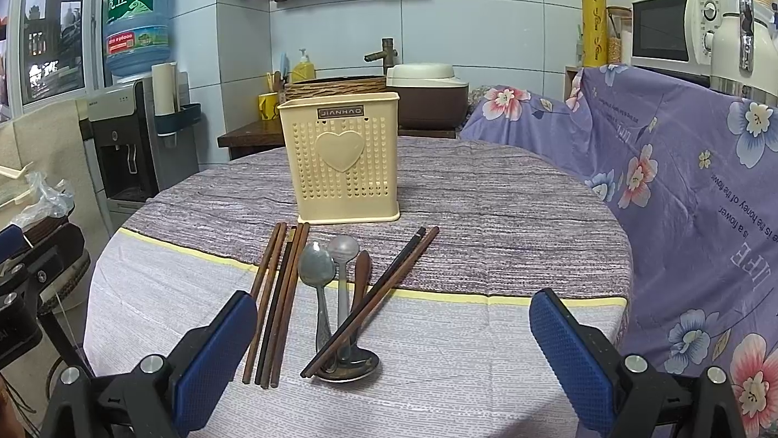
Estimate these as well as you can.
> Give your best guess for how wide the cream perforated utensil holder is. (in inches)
Approximately 5.1 in.
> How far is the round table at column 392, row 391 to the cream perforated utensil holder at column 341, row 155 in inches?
10.6 in
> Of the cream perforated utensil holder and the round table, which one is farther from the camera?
The farther one is the cream perforated utensil holder.
